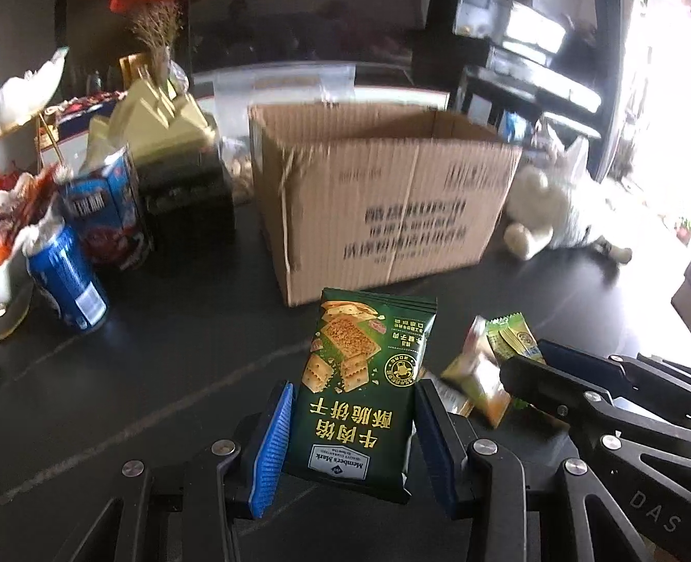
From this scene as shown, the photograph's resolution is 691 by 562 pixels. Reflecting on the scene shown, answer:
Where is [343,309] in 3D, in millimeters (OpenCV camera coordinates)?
(-1, 13, 138)

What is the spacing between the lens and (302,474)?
100mm

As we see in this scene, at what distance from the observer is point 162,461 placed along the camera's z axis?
183mm

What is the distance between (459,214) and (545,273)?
0.19 m

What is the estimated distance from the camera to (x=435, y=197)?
0.26m

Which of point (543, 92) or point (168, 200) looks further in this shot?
point (543, 92)

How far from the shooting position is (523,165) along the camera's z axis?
0.53 meters

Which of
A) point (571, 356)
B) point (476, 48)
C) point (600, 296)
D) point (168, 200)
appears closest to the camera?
point (571, 356)

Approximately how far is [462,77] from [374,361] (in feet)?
5.46

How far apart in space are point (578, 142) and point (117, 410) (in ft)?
2.27

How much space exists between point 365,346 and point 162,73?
151.8 centimetres

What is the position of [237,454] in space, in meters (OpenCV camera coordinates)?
(-0.029, 0.046, 0.072)

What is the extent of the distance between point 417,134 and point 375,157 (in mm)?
199

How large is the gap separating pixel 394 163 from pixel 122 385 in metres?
0.29

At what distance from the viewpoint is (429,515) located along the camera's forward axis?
0.17 meters

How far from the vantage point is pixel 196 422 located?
0.21 m

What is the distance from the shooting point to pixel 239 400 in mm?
228

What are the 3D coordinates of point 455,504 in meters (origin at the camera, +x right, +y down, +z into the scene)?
(0.026, 0.053, 0.059)

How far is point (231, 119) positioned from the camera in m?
0.39

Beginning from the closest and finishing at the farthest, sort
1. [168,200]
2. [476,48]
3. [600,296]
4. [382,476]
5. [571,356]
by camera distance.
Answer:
[382,476] < [571,356] < [168,200] < [600,296] < [476,48]

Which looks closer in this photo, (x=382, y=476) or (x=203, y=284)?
(x=382, y=476)

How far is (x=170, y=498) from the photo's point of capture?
57mm

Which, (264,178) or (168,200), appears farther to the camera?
(168,200)
